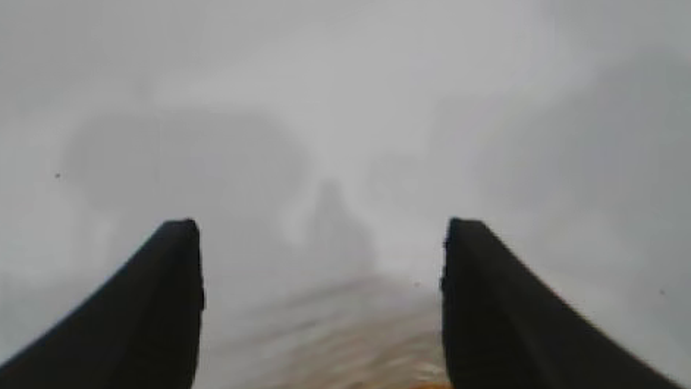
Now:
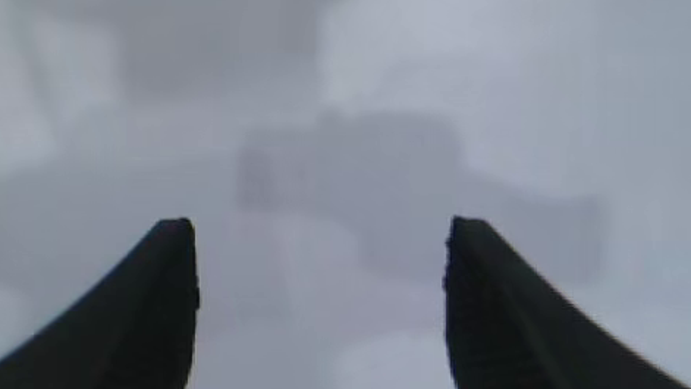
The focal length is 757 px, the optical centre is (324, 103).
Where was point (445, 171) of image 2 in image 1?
out of view
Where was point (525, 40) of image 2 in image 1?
out of view
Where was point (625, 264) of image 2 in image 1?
out of view
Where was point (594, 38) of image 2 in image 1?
out of view
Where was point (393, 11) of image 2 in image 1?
out of view
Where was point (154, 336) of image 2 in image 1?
on the gripper
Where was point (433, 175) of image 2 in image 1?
out of view
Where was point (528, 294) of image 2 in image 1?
on the gripper
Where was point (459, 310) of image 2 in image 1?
on the gripper
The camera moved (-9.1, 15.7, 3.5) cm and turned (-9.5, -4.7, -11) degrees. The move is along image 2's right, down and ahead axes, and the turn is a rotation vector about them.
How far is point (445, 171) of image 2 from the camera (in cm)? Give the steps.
Same point in image 1: out of view, so can't triangulate
Estimated depth ≈ 16.5 cm
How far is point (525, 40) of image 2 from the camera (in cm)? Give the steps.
Same point in image 1: out of view, so can't triangulate
Estimated depth ≈ 16.6 cm
